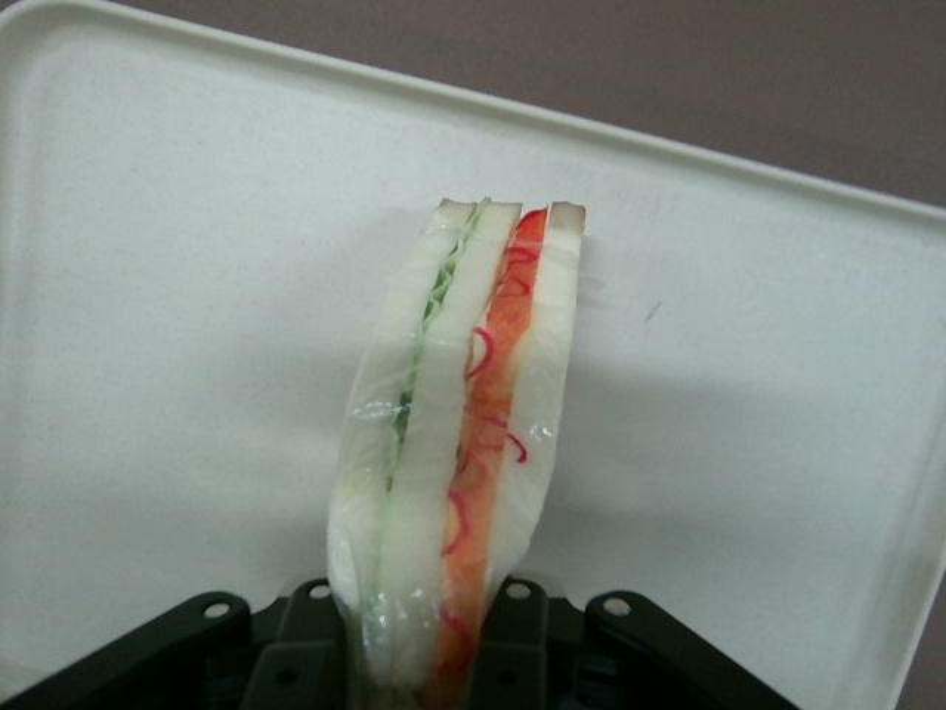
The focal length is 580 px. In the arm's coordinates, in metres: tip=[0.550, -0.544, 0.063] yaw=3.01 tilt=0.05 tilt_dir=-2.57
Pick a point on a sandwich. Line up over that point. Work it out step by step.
Sandwich: pixel (451, 490)
Spot straight below the gripper: (434, 546)
Error right in the picture ≈ 0.005 m
Error up in the picture ≈ 0.036 m
Picture right, in the arm's axes = (cos(yaw), sin(yaw)) = (cos(3.01), sin(3.01)) = (-0.991, 0.131)
Picture up, in the arm's axes = (-sin(yaw), cos(yaw)) = (-0.131, -0.991)
Move = error right × picture right + error up × picture up = 0.005 × (-0.991, 0.131) + 0.036 × (-0.131, -0.991) = (-0.010, -0.035) m
New position = tip + move = (0.550, -0.544) + (-0.010, -0.035) = (0.540, -0.579) m
Distance to move = √((-0.010)² + (-0.035)²) = 0.036 m
Lined up to begin with (within 0.02 m)? 0.036 ≥ 0.02, so no
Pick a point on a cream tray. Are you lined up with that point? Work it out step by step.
Cream tray: pixel (178, 268)
Spot straight below the gripper: (434, 546)
Error right in the picture ≈ -0.091 m
Error up in the picture ≈ 0.082 m
Picture right, in the arm's axes = (cos(yaw), sin(yaw)) = (cos(3.01), sin(3.01)) = (-0.991, 0.131)
Picture up, in the arm's axes = (-sin(yaw), cos(yaw)) = (-0.131, -0.991)
Move = error right × picture right + error up × picture up = -0.091 × (-0.991, 0.131) + 0.082 × (-0.131, -0.991) = (0.079, -0.093) m
New position = tip + move = (0.550, -0.544) + (0.079, -0.093) = (0.629, -0.637) m
Distance to move = √(0.079² + (-0.093)²) = 0.122 m
Lined up (within 0.02 m)? 0.122 ≥ 0.02, so no
